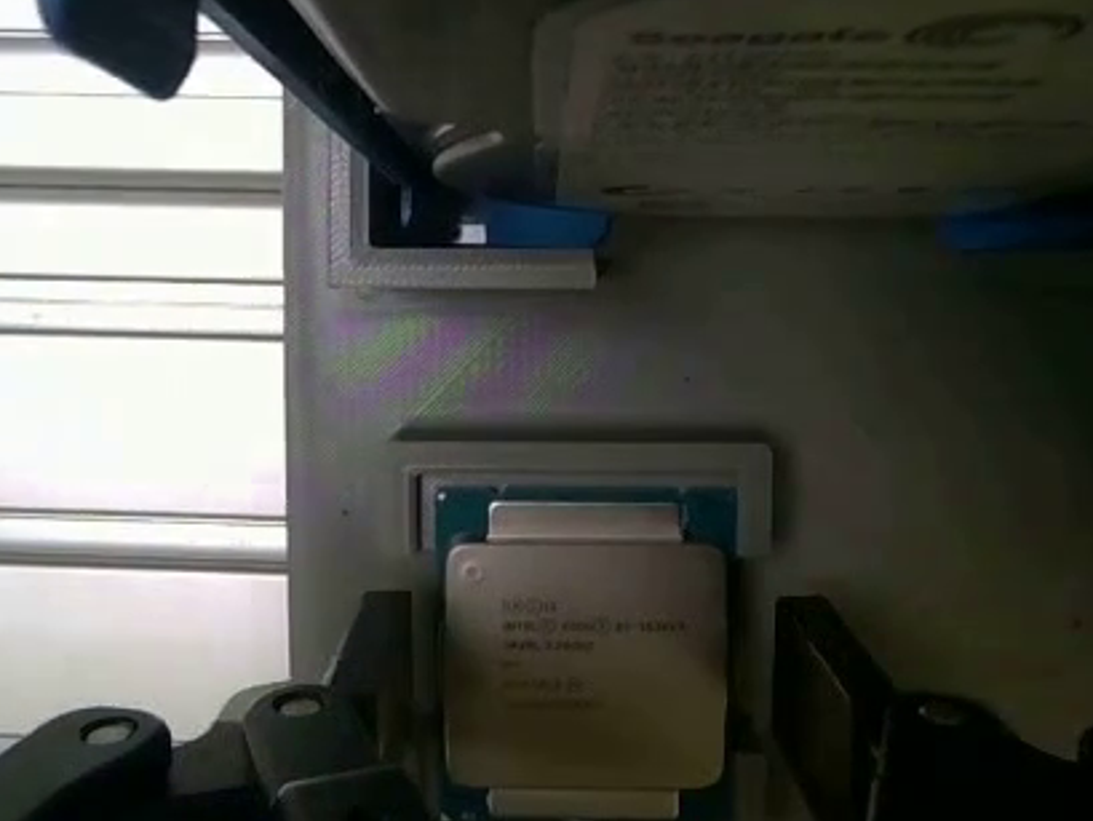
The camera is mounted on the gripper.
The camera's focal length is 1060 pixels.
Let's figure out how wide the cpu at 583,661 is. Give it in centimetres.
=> ~4.3 cm
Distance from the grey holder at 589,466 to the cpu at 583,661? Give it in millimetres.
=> ~28 mm
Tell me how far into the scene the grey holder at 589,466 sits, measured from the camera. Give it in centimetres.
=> ~15.8 cm
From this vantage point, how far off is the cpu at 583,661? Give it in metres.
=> ~0.154 m
